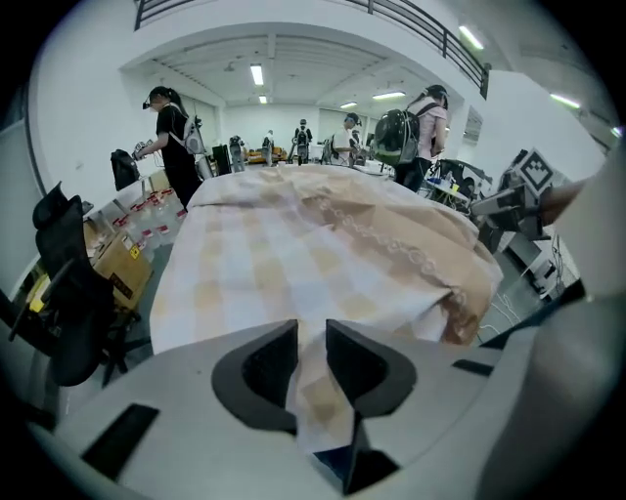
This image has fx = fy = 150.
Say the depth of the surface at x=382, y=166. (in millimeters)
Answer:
Around 2051 mm
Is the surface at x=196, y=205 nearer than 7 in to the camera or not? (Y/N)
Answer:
N
